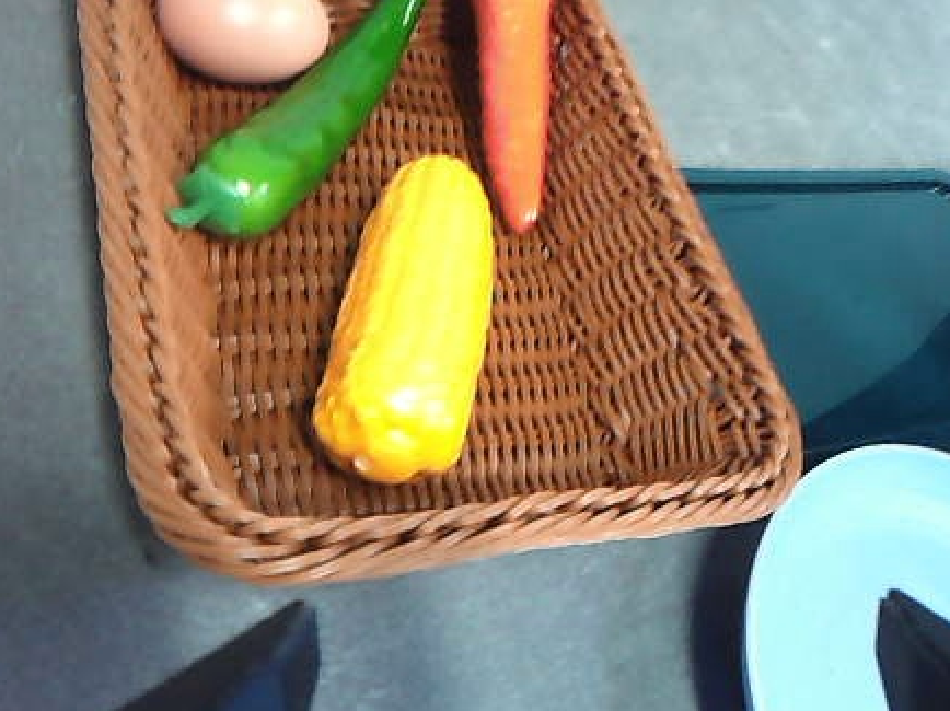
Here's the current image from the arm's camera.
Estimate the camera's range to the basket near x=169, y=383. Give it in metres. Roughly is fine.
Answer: 0.25 metres.
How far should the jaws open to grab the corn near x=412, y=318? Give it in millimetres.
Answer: 46 millimetres.
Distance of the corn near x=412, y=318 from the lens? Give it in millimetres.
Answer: 296 millimetres.
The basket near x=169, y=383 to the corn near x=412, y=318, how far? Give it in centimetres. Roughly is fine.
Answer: 7 centimetres.
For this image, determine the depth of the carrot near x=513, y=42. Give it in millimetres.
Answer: 400 millimetres.
